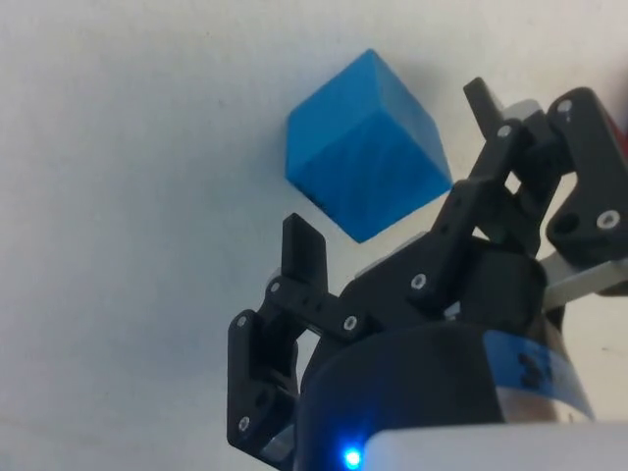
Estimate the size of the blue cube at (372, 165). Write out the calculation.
True span ≈ 6.8 cm
Edge pixels: (315, 93), (410, 212)
Span in the image = √((410 − 315)² + (212 − 93)²) = 152 px
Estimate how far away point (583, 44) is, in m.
0.254
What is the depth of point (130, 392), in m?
0.426
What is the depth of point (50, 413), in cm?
44.5
